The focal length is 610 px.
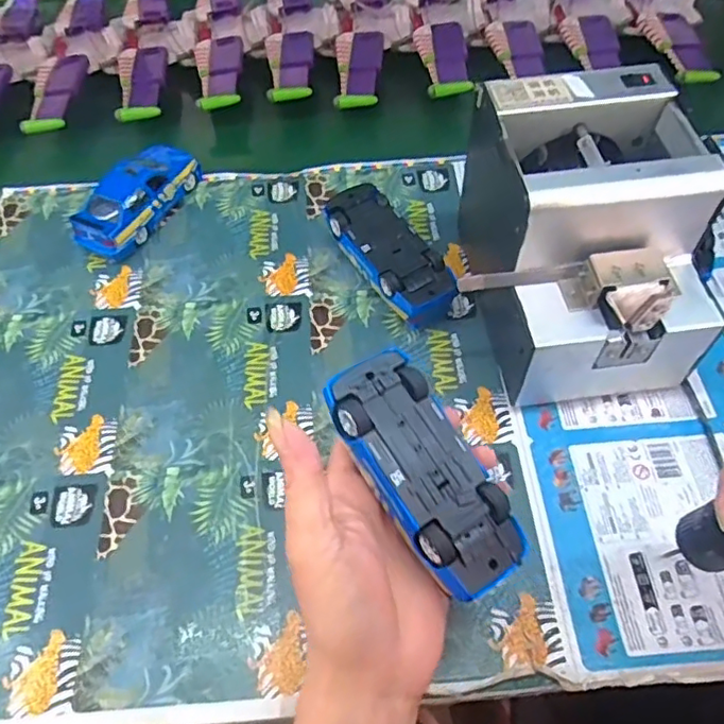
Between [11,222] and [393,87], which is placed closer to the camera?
[11,222]

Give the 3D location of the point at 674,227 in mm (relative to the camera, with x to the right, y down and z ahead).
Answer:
(207, -89, 407)

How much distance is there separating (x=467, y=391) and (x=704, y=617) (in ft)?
0.66

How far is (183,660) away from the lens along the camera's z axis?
1.174 feet

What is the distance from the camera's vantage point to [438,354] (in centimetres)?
47.2

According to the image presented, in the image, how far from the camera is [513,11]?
711 millimetres

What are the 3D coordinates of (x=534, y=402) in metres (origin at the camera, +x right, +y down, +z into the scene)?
(0.125, 0.030, 0.444)

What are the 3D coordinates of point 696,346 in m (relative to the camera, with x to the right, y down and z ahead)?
(0.223, -0.010, 0.408)

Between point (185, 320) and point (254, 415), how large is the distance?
11.0cm

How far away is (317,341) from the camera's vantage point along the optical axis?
1.578ft

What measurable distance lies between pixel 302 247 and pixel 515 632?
1.122 feet

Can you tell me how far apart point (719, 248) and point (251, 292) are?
40.0 cm

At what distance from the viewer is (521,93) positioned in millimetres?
405

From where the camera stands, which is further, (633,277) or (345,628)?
(633,277)

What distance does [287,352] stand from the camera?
475 millimetres

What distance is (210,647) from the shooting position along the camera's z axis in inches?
14.25

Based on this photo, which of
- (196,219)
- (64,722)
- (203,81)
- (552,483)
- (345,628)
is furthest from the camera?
(203,81)

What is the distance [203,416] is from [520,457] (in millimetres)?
227

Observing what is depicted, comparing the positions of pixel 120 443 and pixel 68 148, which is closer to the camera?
pixel 120 443

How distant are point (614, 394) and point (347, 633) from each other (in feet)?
0.91

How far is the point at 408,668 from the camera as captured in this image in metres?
0.29

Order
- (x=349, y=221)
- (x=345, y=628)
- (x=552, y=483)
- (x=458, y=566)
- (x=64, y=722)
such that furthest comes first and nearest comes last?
(x=349, y=221), (x=552, y=483), (x=64, y=722), (x=458, y=566), (x=345, y=628)

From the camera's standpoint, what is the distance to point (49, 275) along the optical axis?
0.52 meters
